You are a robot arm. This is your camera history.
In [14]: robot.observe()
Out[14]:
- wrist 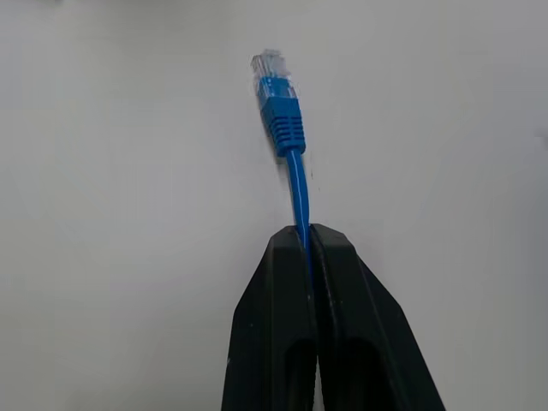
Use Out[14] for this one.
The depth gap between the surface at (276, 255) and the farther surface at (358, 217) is 4.7 centimeters.
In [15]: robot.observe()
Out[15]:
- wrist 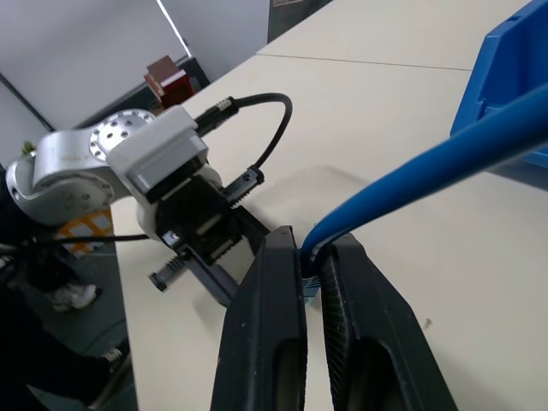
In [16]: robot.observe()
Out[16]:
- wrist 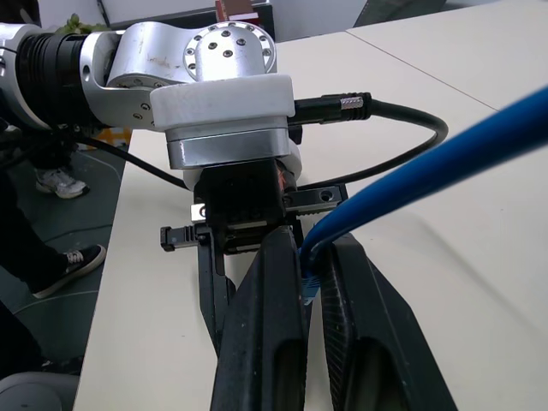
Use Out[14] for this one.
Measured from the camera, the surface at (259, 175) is 12.2 centimeters away.
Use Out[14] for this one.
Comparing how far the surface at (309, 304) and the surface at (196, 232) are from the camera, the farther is the surface at (196, 232).
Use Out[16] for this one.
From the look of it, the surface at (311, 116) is 14.5 centimeters from the camera.
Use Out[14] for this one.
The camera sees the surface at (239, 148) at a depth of 12.5 centimeters.
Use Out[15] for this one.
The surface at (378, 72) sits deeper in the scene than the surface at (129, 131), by 17.1 centimeters.
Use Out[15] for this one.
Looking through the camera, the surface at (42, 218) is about 24.7 centimeters away.
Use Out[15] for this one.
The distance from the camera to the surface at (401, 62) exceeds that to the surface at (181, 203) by 18.4 centimeters.
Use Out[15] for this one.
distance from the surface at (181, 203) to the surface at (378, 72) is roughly 30.7 centimeters
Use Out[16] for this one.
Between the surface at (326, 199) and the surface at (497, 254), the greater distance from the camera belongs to the surface at (497, 254).
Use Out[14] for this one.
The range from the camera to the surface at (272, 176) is 12.2 centimeters.
